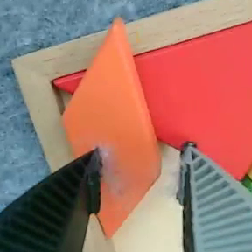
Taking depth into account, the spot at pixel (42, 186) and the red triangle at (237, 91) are 63 millimetres apart.
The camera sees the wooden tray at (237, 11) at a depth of 111 millimetres.
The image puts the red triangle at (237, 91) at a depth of 119 millimetres.
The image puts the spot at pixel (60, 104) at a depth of 124 millimetres.
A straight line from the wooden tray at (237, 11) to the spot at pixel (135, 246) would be 87 millimetres long.
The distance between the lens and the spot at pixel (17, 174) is 138 millimetres.
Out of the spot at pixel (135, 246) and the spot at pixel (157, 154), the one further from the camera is the spot at pixel (135, 246).
